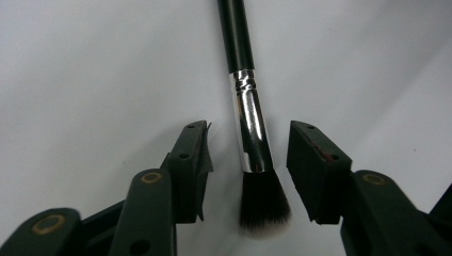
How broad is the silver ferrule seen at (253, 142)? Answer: 1.1 cm
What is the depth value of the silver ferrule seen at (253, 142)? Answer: 10.3 cm
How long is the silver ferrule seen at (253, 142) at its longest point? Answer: 4.5 cm
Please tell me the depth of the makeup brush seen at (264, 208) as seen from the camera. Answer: 10.1 cm
